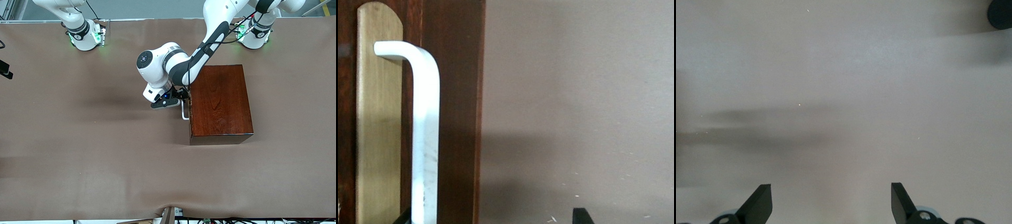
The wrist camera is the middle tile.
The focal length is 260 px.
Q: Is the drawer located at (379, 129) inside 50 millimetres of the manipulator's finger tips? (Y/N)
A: N
